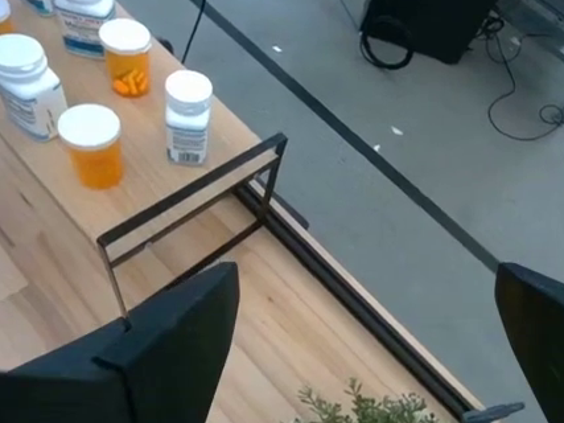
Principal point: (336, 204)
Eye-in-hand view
How is the white bottle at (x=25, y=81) positioned relative to the camera? Give its x, y, z in inches, where the axes are x right, y up, z backward.
=> (-9.8, 4.0, -13.7)
